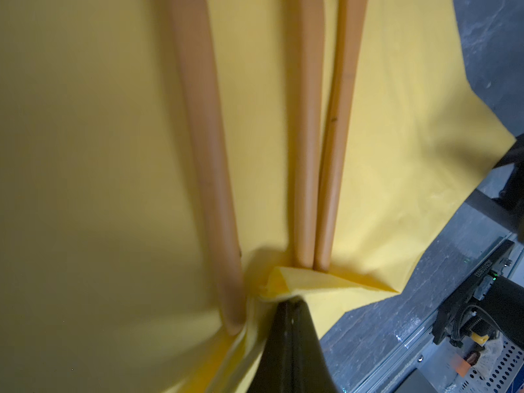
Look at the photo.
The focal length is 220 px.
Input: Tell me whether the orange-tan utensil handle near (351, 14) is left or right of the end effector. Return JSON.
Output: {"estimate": "right"}
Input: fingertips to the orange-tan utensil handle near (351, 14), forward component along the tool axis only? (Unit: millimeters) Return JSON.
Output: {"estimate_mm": 15}
